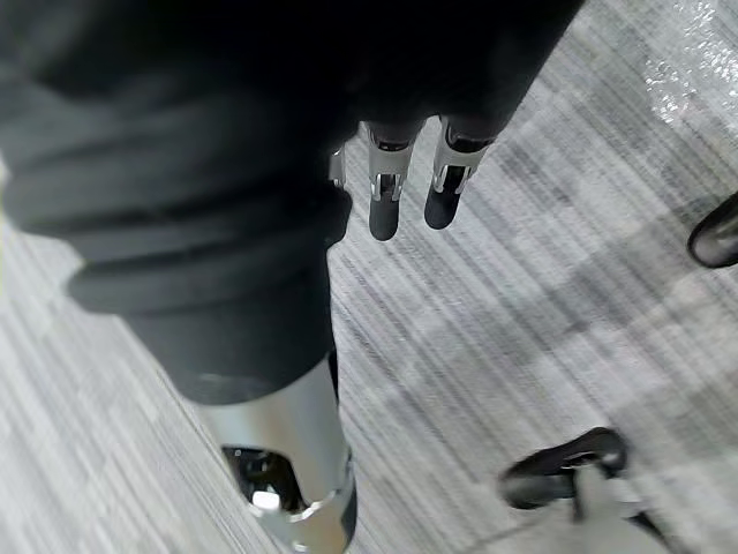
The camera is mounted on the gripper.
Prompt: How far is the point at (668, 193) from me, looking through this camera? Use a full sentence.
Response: Seen from the camera, the point at (668, 193) lies at a depth of 47.7cm.

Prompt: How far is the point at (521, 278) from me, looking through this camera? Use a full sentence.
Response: Seen from the camera, the point at (521, 278) lies at a depth of 52.5cm.

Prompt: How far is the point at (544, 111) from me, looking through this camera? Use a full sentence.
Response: Seen from the camera, the point at (544, 111) lies at a depth of 51.1cm.

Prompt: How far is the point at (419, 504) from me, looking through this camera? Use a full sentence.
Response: Seen from the camera, the point at (419, 504) lies at a depth of 59.4cm.

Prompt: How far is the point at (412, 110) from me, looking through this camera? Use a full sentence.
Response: Seen from the camera, the point at (412, 110) lies at a depth of 6.5cm.

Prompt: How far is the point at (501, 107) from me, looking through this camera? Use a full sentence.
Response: Seen from the camera, the point at (501, 107) lies at a depth of 7.6cm.

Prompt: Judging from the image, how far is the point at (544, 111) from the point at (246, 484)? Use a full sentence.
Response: As the crow flies, the point at (544, 111) to the point at (246, 484) is 60.4cm.

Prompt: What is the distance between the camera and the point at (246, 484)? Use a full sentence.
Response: From the viewpoint of this photo, the point at (246, 484) is 9.0cm away.

